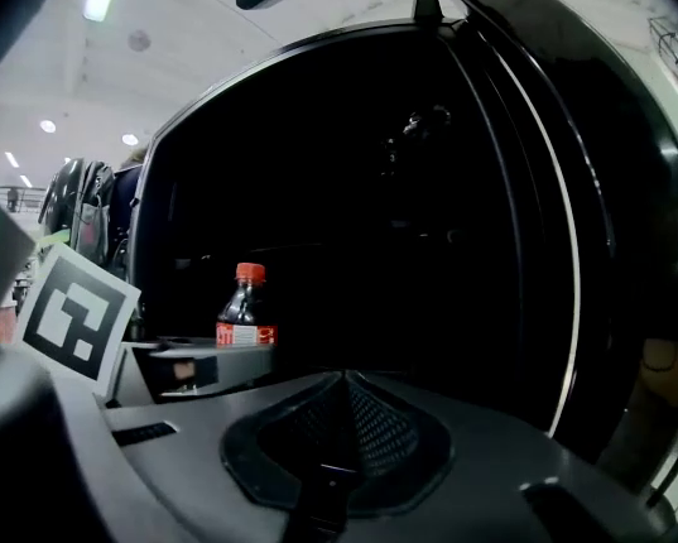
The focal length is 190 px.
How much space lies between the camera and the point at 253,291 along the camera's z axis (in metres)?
0.192

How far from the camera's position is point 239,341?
6.23 inches

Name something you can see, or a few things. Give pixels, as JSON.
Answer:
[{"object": "white ceiling", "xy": [196, 23]}]

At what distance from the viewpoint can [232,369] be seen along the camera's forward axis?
130mm

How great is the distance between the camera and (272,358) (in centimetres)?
16.3

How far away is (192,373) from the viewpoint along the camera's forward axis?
0.335ft

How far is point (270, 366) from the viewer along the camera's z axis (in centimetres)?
16.1

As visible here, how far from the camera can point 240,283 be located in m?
0.193
